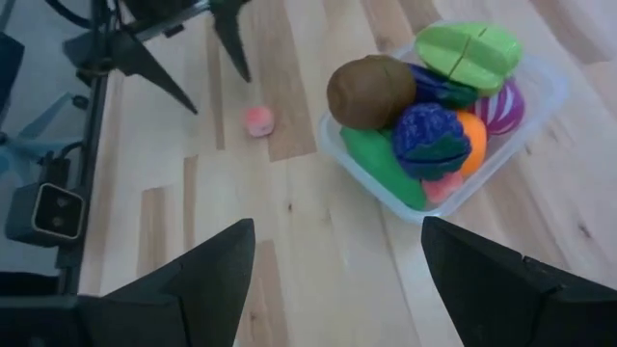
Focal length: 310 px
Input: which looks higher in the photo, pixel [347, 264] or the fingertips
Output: The fingertips
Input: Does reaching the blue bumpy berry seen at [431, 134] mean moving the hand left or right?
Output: Right
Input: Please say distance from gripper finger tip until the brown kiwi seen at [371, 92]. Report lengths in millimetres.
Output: 136 mm
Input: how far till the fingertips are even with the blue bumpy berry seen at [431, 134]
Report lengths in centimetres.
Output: 9.1 cm
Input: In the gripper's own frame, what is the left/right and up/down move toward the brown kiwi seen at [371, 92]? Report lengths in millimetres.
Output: Right by 32 mm, up by 34 mm
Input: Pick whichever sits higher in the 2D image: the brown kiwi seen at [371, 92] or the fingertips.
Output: The brown kiwi seen at [371, 92]
